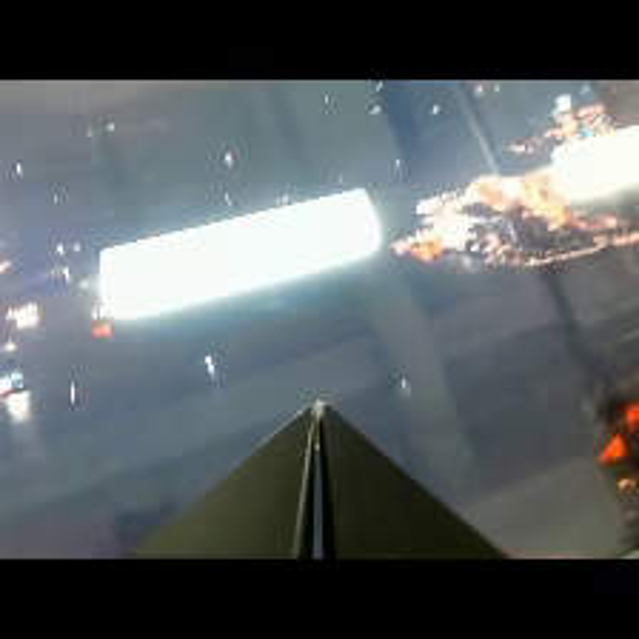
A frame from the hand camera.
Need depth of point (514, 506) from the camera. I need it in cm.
~49.3 centimeters

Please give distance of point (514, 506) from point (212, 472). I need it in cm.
~21.9 centimeters

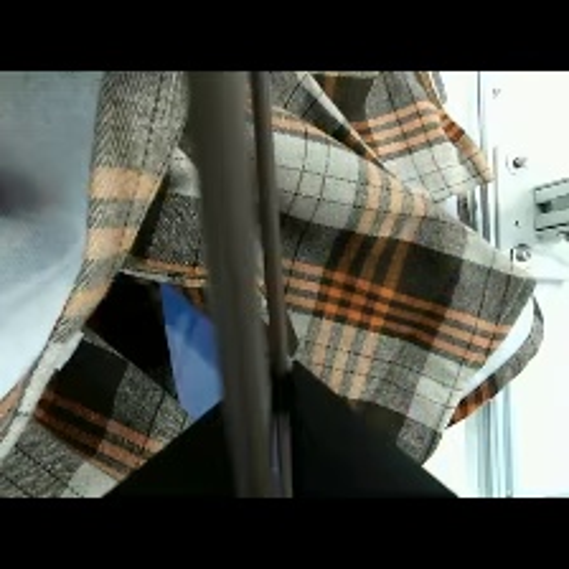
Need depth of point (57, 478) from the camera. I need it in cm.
~25.2 centimeters

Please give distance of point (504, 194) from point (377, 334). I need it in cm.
~15.1 centimeters

